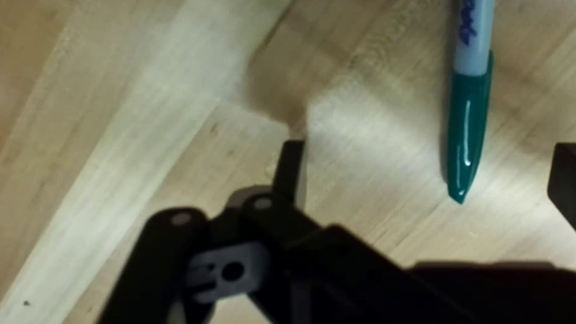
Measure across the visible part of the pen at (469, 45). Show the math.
Physical size ≈ 1.1 cm
Edge pixels: (454, 44), (490, 47)
Size in pixels = √((490 - 454)² + (47 - 44)²) = 36 px
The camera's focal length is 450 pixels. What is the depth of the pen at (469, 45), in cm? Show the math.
Depth = focal length · physical size / size in pixels = 450 · 1.1 / 36 = 13.8 cm
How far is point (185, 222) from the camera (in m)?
0.103
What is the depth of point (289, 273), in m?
0.095
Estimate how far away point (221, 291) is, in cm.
11.3
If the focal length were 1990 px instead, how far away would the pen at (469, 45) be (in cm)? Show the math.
Depth = focal length · physical size / size in pixels = 1990 · 1.1 / 36 = 60.8 cm
